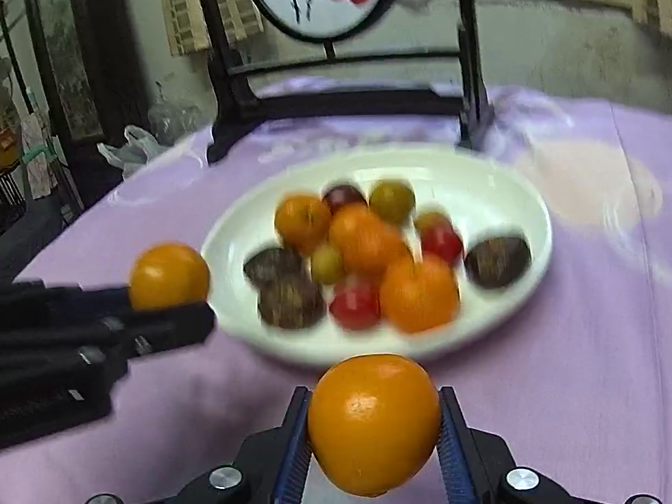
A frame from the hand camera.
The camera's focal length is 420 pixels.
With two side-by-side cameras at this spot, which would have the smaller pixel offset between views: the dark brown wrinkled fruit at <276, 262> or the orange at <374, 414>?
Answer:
the dark brown wrinkled fruit
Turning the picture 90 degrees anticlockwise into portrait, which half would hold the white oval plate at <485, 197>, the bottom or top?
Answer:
top
